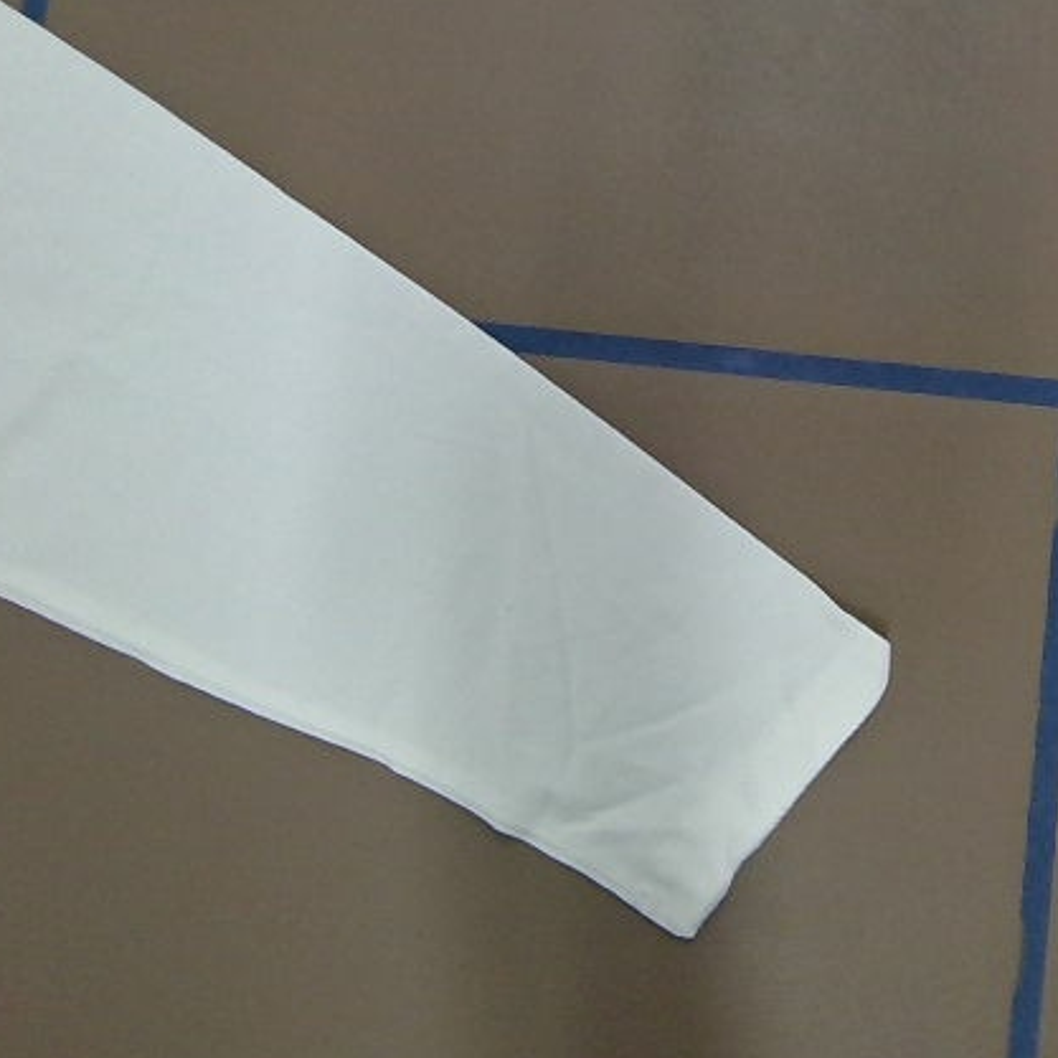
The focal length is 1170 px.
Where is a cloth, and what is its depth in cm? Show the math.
Position in the image: (186, 430)
Edge pixels: (151, 662), (405, 280)
Size in pixels = sqrt((405 - 151)**2 + (662 - 280)**2) = 459 px
Real size ~ 16.5 cm
Distance from the camera = focal length * real size / size in pixels = 1170 * 16.5 / 459 = 42.1 cm
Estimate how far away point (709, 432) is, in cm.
41.6
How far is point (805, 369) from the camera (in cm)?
41.5
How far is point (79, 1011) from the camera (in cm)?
41.2
